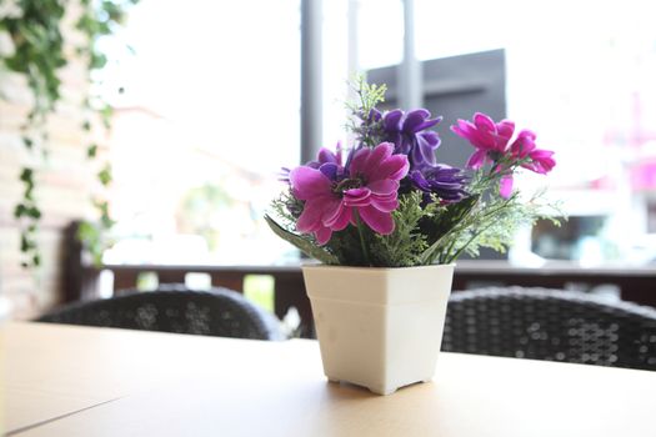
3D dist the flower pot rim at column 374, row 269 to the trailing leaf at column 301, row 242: 4.9 centimetres.
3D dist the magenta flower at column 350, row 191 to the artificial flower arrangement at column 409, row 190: 5.2 centimetres.
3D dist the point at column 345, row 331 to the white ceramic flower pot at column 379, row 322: 2.6 centimetres.
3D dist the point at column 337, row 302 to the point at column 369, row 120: 10.7 centimetres.
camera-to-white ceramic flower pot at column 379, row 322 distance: 42.2 centimetres.
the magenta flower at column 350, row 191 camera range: 38.7 centimetres.
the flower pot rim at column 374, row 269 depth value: 41.8 centimetres.
